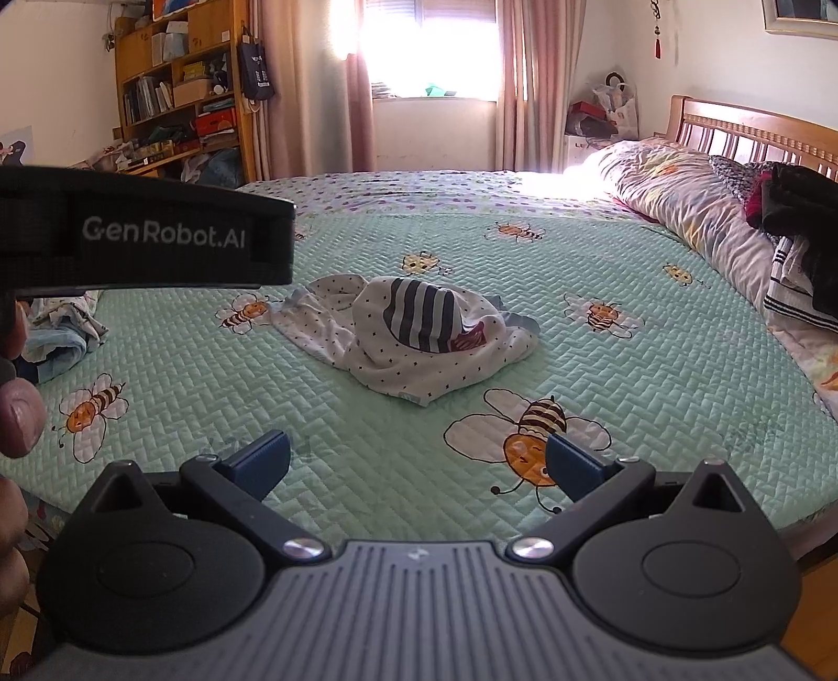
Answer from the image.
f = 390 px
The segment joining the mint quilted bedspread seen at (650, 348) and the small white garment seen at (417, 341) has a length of 34.1 cm.
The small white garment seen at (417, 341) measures 13.7 cm across.
